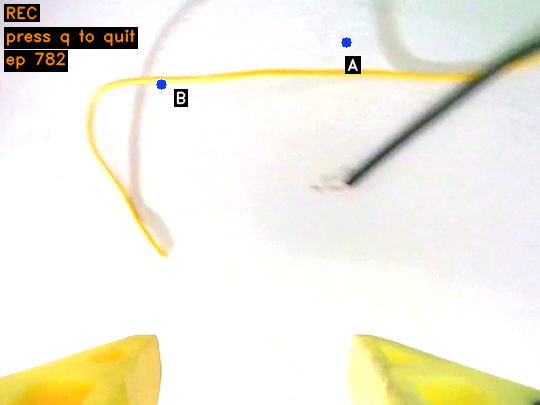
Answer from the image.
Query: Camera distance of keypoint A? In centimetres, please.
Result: 13.4 centimeters
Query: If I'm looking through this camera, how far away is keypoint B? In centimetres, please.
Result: 14.1 centimeters
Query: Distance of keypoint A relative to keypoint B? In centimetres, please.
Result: 6.2 centimeters
